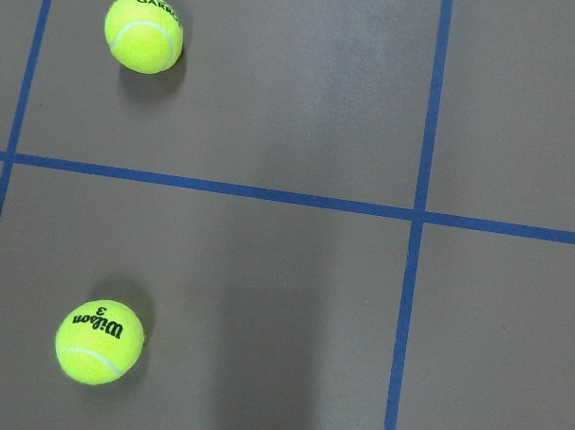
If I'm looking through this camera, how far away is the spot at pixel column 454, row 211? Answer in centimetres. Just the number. 38.9
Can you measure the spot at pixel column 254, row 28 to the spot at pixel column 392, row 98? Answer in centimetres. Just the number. 14.9
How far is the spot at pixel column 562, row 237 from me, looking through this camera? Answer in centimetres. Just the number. 37.8
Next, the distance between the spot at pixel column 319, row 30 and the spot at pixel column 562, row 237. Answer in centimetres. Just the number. 28.7
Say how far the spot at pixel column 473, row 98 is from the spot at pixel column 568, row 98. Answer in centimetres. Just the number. 8.2
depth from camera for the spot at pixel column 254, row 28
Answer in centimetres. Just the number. 42.3
